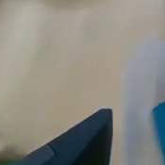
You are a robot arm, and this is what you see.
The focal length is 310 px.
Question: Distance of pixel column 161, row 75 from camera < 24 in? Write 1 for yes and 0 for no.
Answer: 1

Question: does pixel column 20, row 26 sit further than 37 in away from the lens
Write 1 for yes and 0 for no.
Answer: 0

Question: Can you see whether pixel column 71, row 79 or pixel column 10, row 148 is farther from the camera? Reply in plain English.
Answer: Pixel column 71, row 79 is deeper.

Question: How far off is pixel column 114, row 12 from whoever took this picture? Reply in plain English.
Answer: 14.3 in, roughly.

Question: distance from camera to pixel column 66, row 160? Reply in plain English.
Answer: I'd estimate 2.6 in.

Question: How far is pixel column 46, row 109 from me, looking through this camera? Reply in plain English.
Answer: Roughly 12.7 in.

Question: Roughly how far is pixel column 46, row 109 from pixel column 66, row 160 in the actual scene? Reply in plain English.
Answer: Somewhere around 10.1 in.

